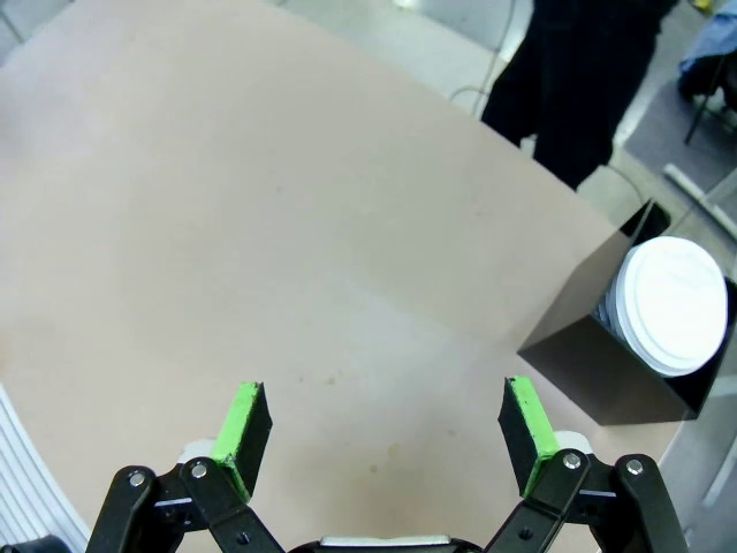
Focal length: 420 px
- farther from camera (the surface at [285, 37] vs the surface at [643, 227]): The surface at [285, 37].
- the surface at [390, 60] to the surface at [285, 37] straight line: 1352 mm.
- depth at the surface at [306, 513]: 316 mm.
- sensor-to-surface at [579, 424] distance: 333 mm.
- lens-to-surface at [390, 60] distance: 1649 mm.
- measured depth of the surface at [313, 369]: 354 mm.
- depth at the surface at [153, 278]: 383 mm.
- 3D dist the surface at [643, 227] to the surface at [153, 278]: 430 mm.
